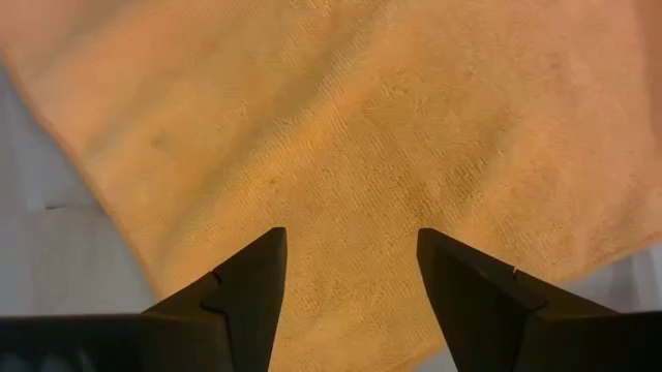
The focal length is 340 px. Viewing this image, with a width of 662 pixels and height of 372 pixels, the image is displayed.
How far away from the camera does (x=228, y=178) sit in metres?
0.179

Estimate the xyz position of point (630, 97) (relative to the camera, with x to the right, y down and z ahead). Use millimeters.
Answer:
(156, -47, 173)

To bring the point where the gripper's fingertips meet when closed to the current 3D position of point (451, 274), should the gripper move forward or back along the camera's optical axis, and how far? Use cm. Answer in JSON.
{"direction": "back", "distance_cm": 2.4}

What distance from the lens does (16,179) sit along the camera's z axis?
0.182m

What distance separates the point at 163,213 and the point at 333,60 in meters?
0.122

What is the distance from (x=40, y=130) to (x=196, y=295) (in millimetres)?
186

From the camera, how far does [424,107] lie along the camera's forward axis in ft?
0.577

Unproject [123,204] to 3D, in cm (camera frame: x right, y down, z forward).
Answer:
(-11.3, 0.9, 18.1)

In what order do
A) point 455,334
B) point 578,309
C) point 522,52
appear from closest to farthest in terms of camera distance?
point 578,309
point 455,334
point 522,52

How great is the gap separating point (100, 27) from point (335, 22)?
5.00 inches

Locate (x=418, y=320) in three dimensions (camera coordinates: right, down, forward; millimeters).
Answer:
(46, 71, 177)

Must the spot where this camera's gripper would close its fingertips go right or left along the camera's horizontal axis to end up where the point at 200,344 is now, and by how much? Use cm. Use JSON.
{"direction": "left", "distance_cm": 2.9}

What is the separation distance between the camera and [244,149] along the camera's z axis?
17.9 cm

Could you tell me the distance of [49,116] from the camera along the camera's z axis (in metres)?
0.181

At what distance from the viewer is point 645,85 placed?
17.3 cm

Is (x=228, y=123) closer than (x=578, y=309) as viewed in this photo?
No

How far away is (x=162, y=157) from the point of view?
0.180 metres

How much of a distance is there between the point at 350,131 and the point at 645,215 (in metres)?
0.161

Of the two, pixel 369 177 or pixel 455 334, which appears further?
pixel 369 177

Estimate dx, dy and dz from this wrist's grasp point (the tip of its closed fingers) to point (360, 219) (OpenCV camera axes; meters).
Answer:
(0.005, -0.002, 0.068)

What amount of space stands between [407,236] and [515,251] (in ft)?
0.190

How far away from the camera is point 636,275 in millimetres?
173

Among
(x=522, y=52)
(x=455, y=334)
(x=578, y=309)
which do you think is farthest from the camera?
(x=522, y=52)

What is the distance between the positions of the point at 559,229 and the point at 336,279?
0.120 metres

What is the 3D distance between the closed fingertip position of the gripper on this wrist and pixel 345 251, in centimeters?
7.0

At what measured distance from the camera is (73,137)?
0.181 metres

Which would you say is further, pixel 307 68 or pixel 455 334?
pixel 307 68
